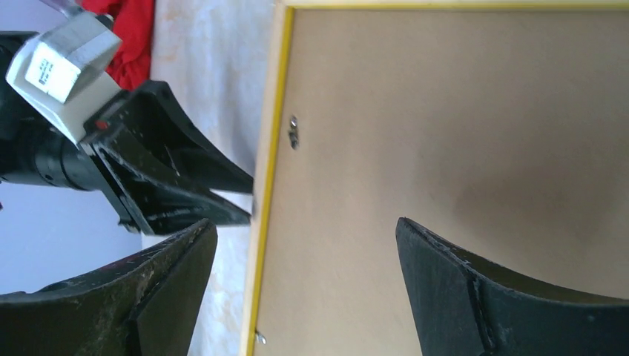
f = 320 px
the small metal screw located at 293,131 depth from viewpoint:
10 inches
